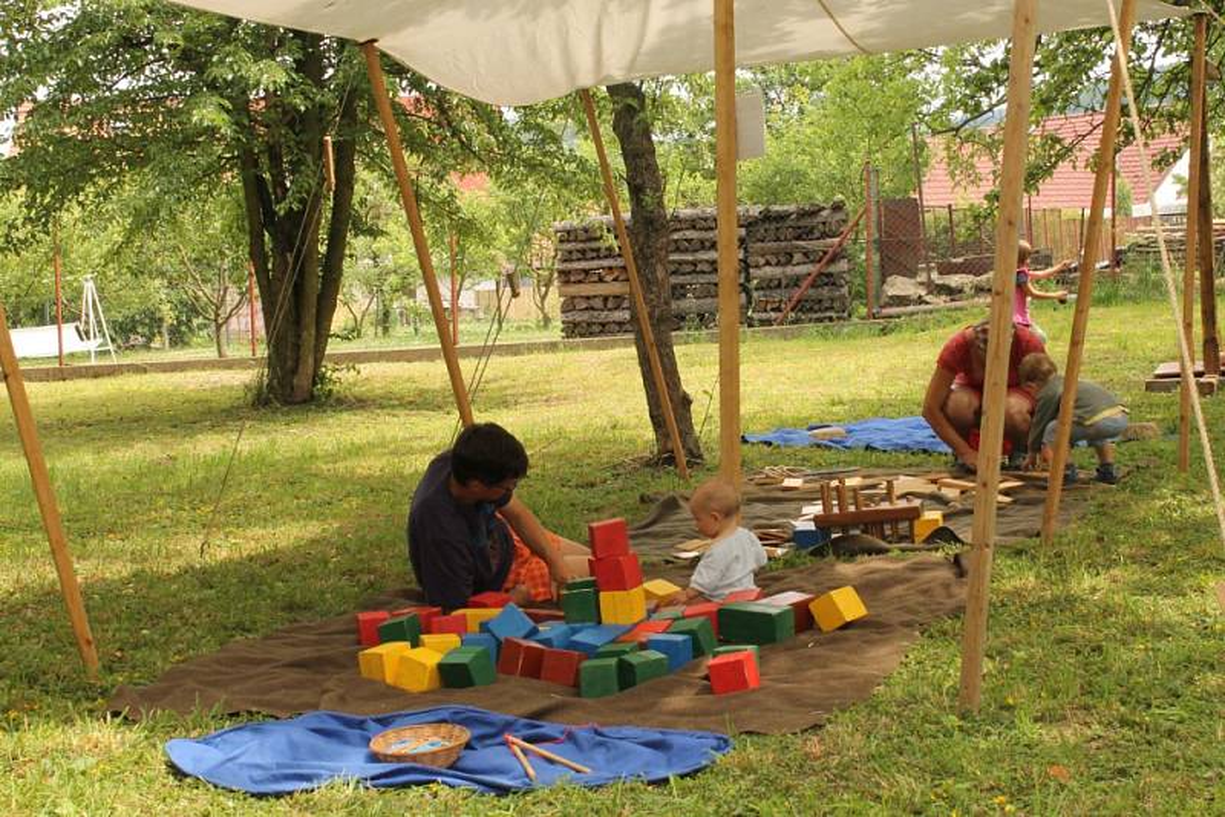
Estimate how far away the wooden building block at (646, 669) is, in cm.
481.2
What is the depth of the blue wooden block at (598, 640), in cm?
510.9
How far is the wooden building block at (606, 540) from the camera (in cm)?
565.6
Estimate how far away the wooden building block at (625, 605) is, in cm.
547.3
